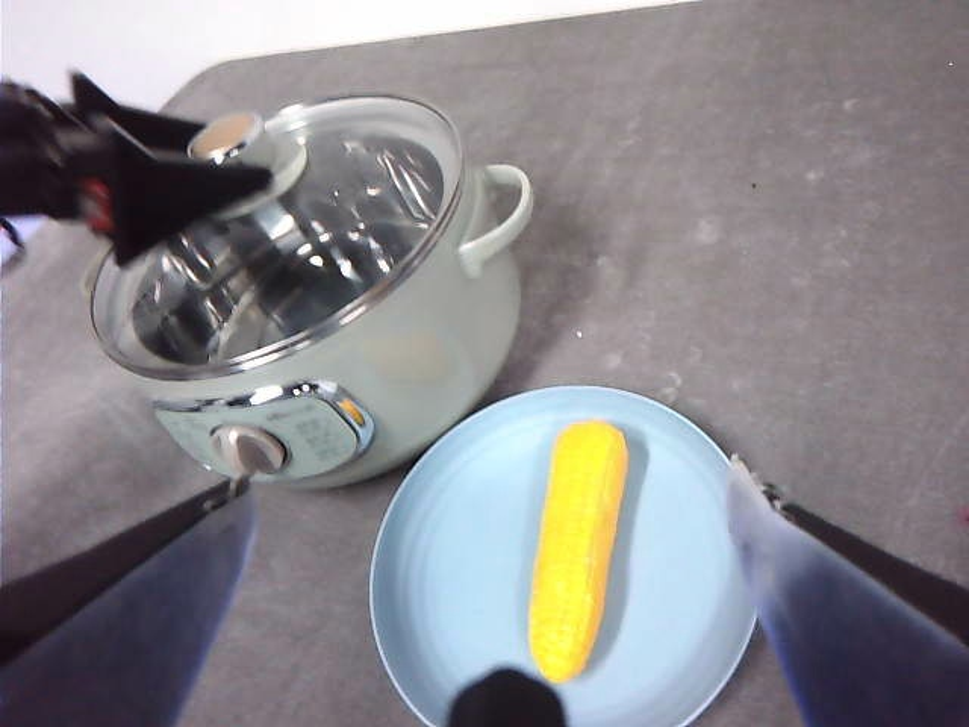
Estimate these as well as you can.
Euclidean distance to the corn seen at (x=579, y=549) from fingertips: 20.8 centimetres.
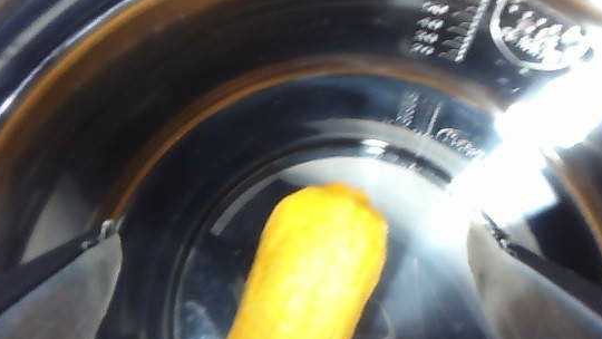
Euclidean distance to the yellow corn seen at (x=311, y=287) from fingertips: 2.4 centimetres.
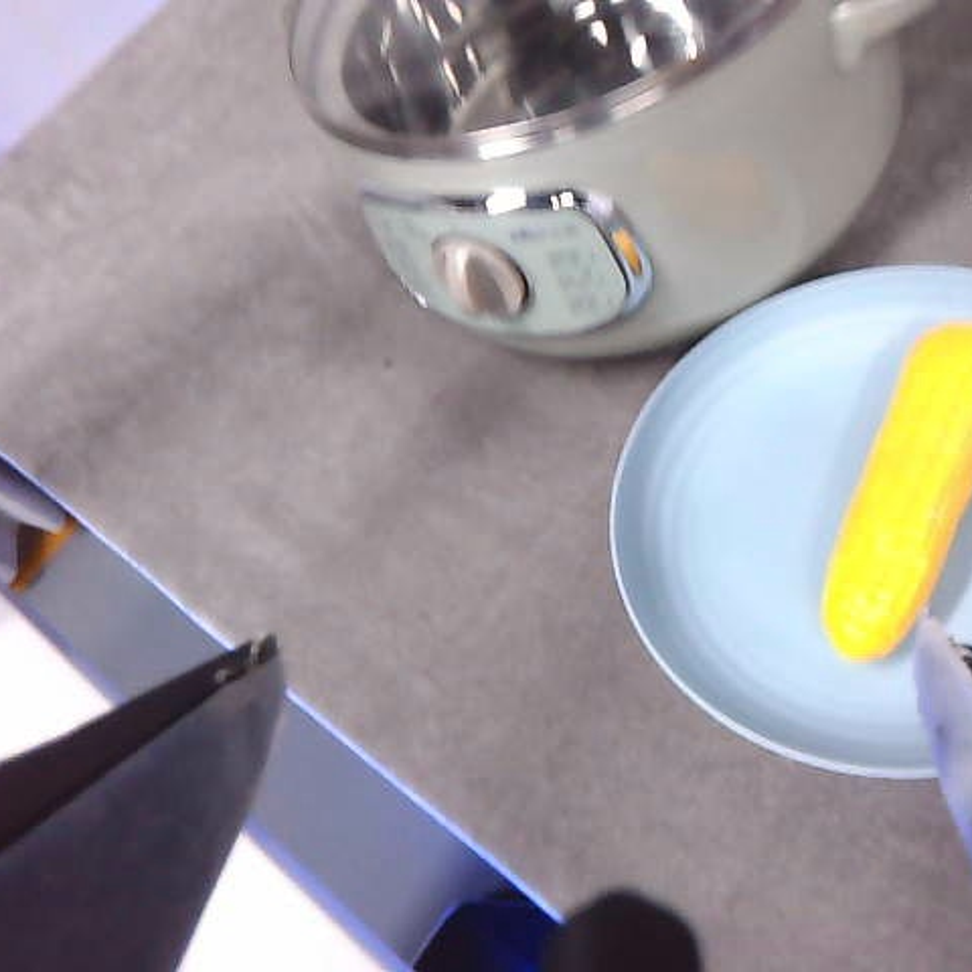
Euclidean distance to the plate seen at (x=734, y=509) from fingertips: 23.3 centimetres.
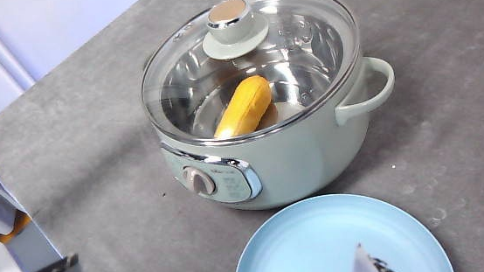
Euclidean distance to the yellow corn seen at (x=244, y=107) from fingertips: 35.4 centimetres.
